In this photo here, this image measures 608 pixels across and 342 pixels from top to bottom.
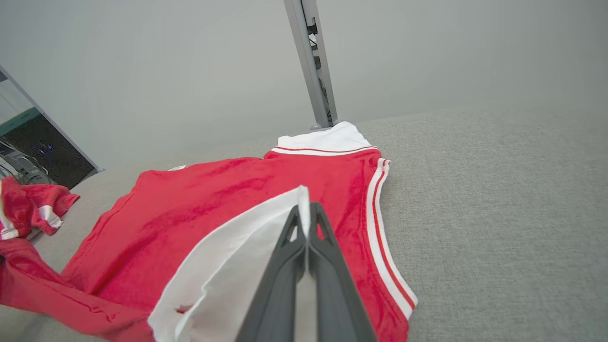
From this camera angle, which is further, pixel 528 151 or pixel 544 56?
pixel 544 56

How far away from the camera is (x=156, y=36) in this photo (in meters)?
0.615

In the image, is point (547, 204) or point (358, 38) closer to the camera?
point (547, 204)

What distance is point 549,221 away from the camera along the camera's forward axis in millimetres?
193

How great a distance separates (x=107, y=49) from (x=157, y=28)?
0.183 meters

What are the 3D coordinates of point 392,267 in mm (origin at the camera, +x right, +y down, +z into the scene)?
(74, 80, 192)

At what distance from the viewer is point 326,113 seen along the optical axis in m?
0.707

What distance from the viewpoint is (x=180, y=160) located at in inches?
18.35

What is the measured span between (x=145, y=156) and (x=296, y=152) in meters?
0.780

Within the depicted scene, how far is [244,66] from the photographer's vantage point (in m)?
0.642

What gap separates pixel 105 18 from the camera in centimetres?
59.4

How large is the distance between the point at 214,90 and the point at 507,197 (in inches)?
27.91

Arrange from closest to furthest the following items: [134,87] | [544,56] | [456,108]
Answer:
1. [456,108]
2. [544,56]
3. [134,87]

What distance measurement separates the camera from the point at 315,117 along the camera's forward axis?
28.16 inches

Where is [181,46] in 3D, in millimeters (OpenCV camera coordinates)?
(-326, -335, 624)

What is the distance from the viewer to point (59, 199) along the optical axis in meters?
0.453

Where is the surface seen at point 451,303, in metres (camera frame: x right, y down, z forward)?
(0.109, 0.097, 0.168)

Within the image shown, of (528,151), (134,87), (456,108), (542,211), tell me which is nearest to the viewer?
(542,211)

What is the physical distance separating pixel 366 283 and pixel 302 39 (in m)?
0.581

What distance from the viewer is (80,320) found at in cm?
18.8

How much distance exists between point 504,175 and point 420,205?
0.099m

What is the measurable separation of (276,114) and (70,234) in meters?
0.540

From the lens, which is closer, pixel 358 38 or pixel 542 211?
pixel 542 211
